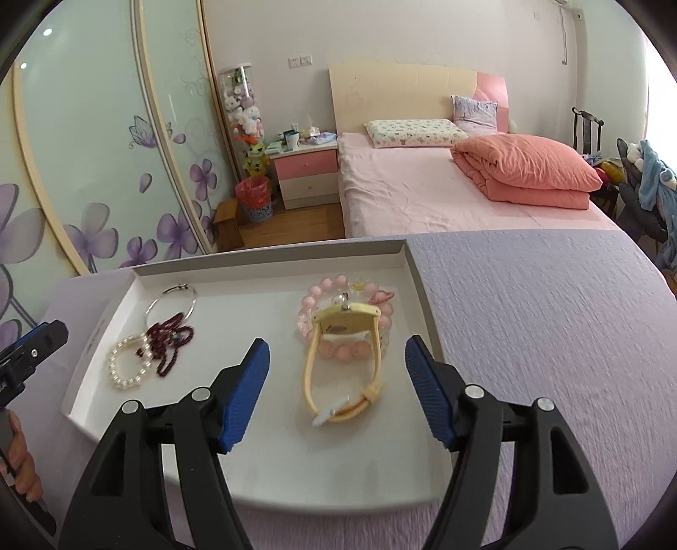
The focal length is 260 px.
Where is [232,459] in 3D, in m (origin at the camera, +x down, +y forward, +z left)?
(0.125, 0.134, 0.072)

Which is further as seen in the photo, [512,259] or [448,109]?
[448,109]

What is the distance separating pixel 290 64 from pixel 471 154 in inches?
57.92

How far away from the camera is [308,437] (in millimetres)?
146

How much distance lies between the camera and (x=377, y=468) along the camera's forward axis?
0.411ft

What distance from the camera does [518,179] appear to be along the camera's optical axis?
81.8cm

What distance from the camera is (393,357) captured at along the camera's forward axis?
0.598ft

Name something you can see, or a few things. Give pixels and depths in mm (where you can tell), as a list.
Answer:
- lilac table (550,317): 184 mm
- pink bracelet (338,351)
- yellow watch (345,315): 171 mm

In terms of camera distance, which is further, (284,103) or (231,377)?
(284,103)

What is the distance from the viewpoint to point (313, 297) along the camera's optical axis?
22.6cm

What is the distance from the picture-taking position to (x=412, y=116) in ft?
5.590

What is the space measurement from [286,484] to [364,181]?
117.8 centimetres

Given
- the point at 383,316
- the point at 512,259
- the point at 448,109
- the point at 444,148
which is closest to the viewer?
the point at 383,316

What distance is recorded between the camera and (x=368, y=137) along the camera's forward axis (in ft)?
5.503

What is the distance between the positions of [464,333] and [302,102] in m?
2.066

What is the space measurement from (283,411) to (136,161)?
1.305 metres

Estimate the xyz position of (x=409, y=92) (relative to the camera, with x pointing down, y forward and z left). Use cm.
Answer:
(-138.7, 157.8, -54.8)

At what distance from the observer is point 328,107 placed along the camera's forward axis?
1723mm
